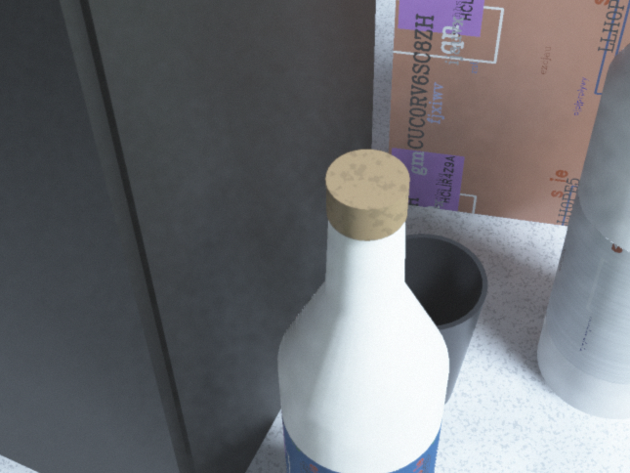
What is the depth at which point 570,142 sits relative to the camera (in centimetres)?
68.6

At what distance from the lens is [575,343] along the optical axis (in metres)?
0.607

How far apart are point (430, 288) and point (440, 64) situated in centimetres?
14.6

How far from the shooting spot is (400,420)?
1.402 ft

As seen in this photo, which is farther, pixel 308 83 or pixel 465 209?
pixel 465 209

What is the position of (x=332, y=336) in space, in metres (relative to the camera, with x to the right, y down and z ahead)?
(0.007, 0.041, 0.411)

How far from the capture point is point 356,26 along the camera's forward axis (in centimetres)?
55.2

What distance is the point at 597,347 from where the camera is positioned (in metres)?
0.595

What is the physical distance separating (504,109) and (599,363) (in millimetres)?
179

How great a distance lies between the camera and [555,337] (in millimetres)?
627

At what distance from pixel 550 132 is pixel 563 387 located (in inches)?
6.66

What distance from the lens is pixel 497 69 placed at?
0.653 meters

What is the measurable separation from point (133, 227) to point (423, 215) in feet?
1.302

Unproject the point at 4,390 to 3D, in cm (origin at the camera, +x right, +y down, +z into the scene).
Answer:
(-16.9, 8.4, 55.0)

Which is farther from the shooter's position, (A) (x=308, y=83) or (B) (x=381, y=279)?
(A) (x=308, y=83)

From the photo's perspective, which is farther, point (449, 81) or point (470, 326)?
point (449, 81)

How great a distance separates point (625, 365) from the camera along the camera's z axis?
1.960 feet

